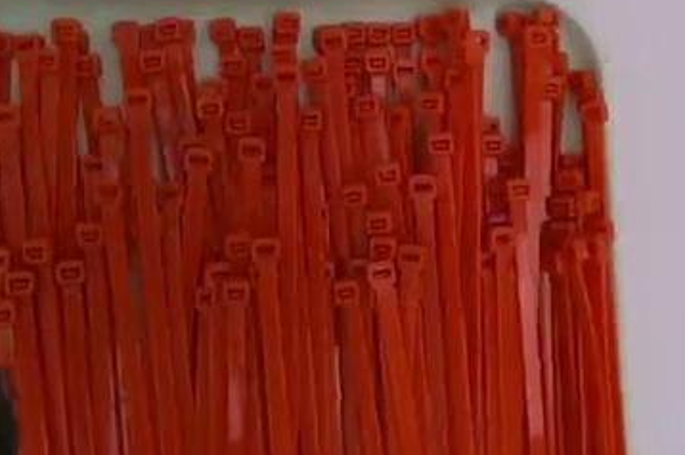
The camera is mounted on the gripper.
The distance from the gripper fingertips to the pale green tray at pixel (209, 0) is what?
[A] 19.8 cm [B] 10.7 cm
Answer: [A]
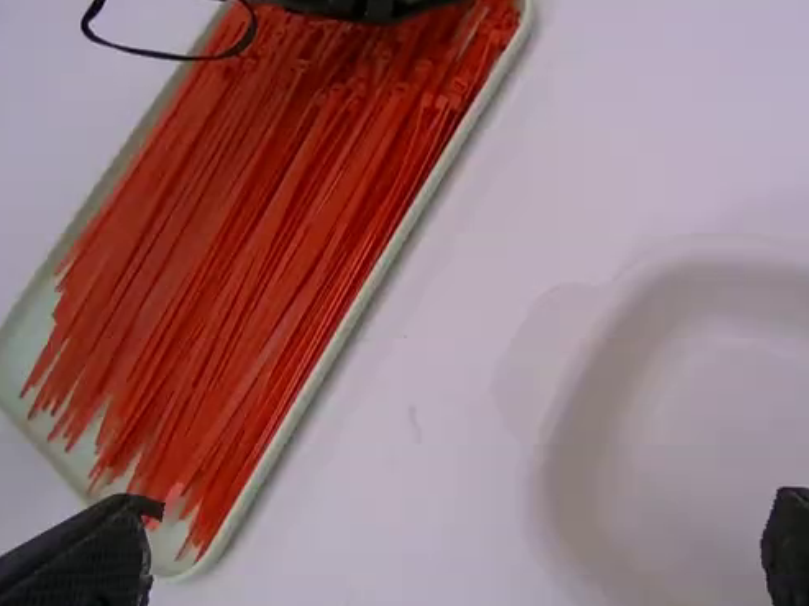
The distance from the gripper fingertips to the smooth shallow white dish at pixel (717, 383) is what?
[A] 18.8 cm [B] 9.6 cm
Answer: [A]
